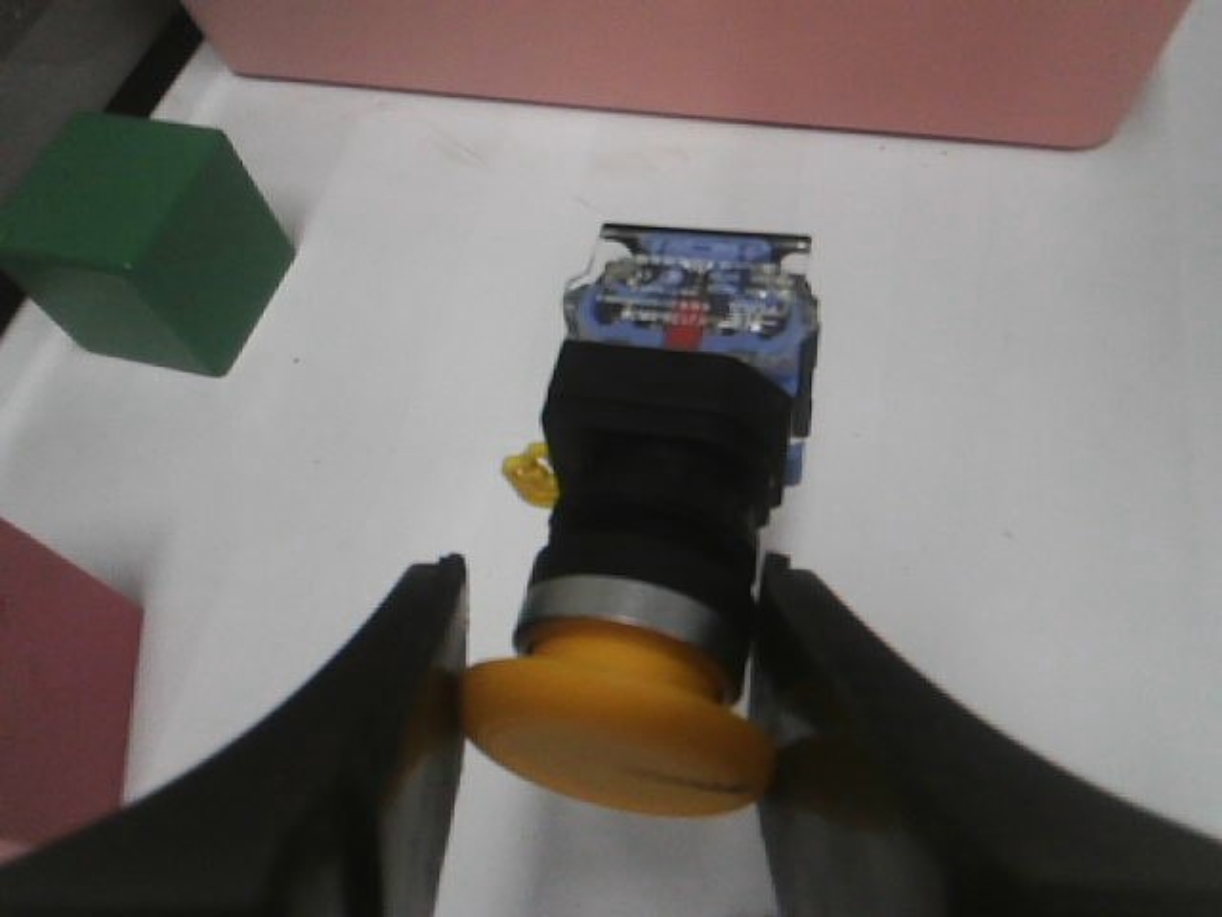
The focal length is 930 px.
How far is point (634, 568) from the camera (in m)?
0.106
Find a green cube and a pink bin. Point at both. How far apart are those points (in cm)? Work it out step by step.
Green cube: at (142, 234), depth ≈ 23.5 cm
Pink bin: at (1012, 71), depth ≈ 25.0 cm
Offset across the image ≈ 22.8 cm
Depth offset = 25.0 − 23.5 = 1.5 cm
Total distance = √(offset across the image² + depth offset²) = √(22.8² + 1.5²) = 22.8 cm
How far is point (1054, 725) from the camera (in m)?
0.200
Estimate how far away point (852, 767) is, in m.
0.080
